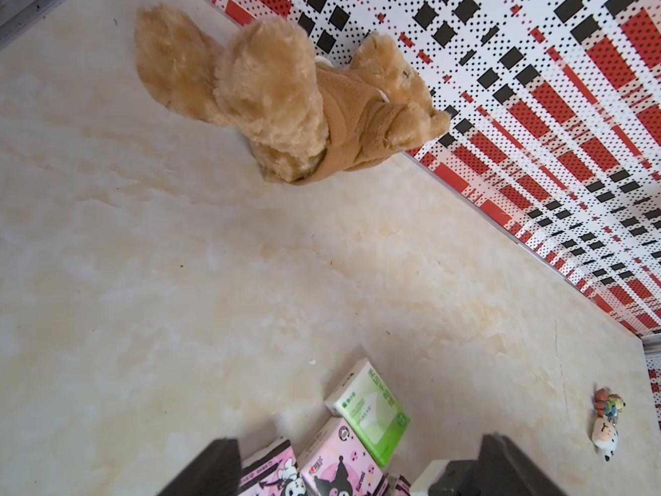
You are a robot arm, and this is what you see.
How deep is the pink pack at (341, 472) relative to the fingertips, in the gripper's pointing direction?
About 0.114 meters
Which side of the fingers is the pink pack at (341, 472) on, and how far over?
Left by 0.013 meters
To line the hand up with the brown plush bear at (322, 120), how far left or right, and how far up or down?
Left by 0.029 meters, then up by 0.062 meters
